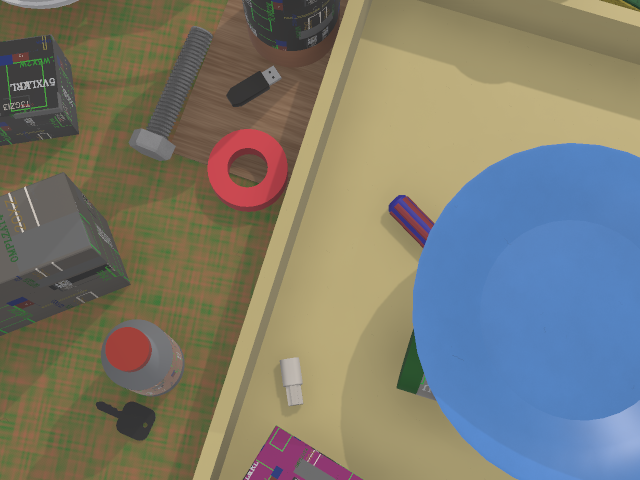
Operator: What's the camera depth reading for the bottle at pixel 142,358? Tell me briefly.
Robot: Close to 83.0 cm.
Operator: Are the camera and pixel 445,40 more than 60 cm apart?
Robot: yes
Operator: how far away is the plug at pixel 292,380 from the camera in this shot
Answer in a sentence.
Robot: It's roughly 93.2 cm from the lens.
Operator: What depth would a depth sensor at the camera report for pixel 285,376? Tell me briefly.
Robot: About 93.3 cm.
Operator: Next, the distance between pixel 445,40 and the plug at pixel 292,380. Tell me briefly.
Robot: Straight line: 30.4 cm.
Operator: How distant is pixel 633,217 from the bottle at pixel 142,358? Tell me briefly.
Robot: Around 37.6 cm.
